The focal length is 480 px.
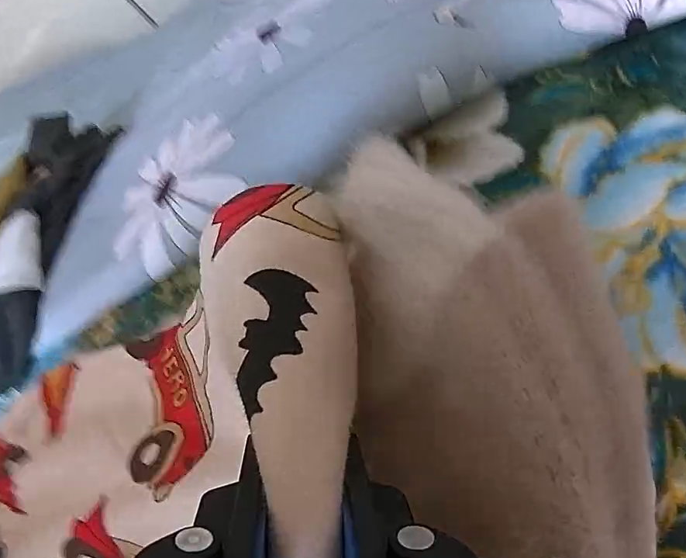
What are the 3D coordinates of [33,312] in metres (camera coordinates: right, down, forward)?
(-0.403, 0.036, 0.527)

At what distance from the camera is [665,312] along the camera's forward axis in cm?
20.1

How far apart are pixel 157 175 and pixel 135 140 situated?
184 millimetres

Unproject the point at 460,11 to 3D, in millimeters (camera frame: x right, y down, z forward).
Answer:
(100, -220, 338)

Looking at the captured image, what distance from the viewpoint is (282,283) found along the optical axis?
124mm

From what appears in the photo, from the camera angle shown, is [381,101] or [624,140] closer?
[624,140]

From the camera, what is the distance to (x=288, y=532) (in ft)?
0.280

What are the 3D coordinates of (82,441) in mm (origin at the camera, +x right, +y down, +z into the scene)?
(-113, 69, 176)

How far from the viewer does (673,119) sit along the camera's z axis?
25.3cm

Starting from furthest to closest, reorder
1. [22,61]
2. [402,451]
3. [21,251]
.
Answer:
[22,61] > [21,251] > [402,451]

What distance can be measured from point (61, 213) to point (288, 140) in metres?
0.434

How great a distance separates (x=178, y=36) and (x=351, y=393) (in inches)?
43.98

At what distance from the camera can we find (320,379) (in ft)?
0.351

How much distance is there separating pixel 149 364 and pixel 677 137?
1.098 ft

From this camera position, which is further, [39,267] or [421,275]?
[39,267]

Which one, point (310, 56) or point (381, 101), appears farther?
point (310, 56)

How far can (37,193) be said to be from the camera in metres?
0.587

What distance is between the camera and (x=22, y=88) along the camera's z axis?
1108 millimetres

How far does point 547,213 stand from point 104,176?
26.43 inches

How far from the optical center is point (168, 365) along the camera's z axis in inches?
7.26

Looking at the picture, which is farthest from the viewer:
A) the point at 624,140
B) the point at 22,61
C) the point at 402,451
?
the point at 22,61

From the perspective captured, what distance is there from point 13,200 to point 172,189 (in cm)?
32.7

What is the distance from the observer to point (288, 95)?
419 millimetres
